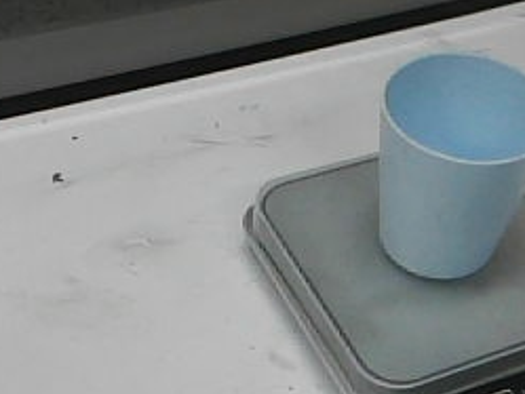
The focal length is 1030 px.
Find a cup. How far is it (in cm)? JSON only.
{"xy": [467, 125], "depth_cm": 47.7}
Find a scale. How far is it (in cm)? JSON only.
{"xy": [496, 384], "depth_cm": 47.1}
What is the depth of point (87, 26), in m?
0.58
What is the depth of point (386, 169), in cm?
45.5
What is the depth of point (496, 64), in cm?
46.2
